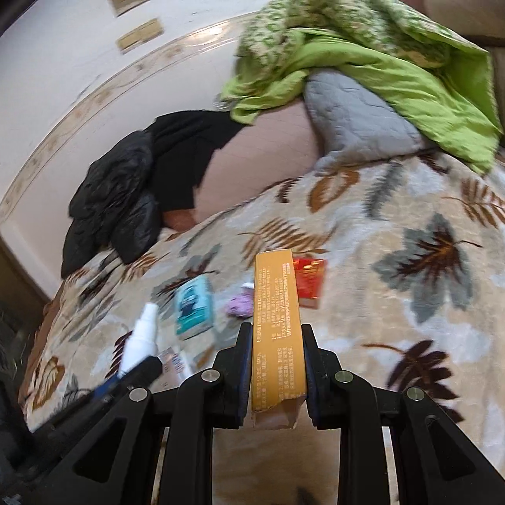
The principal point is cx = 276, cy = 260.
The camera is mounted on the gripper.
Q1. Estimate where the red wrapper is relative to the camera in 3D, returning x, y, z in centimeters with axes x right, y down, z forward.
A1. [4.1, 0.1, 27.0]

